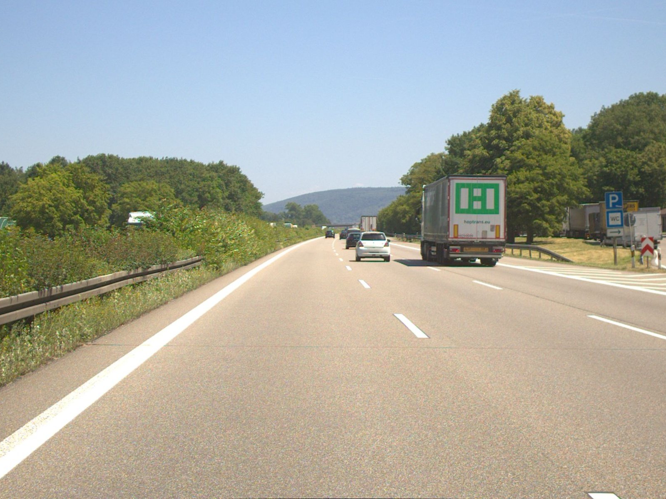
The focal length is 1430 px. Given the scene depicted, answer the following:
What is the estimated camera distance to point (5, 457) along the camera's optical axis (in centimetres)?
943

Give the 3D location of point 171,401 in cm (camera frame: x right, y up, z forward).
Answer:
(-141, -132, 1244)

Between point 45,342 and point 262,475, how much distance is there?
762 centimetres

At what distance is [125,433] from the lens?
34.7 feet

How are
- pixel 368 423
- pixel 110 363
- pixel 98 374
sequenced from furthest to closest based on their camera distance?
1. pixel 110 363
2. pixel 98 374
3. pixel 368 423

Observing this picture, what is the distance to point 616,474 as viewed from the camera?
905 cm

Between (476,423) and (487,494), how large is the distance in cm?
304

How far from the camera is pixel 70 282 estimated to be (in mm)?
19507

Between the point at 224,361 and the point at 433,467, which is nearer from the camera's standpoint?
the point at 433,467

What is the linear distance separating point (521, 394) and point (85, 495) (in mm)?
6098

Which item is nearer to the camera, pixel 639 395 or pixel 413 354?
pixel 639 395

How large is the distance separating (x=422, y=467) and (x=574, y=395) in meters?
4.57

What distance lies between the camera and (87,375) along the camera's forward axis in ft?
47.9

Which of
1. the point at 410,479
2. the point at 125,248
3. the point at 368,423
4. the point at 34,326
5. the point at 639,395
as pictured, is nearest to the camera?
the point at 410,479

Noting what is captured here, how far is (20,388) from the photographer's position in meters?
13.5

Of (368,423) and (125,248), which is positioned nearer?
(368,423)

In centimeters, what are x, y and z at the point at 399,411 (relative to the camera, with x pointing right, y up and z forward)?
(56, -136, 1201)

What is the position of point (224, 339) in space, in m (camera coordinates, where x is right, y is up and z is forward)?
(-1.46, -1.21, 19.25)

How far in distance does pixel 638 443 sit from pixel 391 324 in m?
12.5

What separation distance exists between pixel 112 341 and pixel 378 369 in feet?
15.2

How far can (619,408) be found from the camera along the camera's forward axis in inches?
483

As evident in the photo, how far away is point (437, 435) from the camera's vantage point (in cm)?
1058

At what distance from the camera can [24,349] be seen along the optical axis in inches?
600
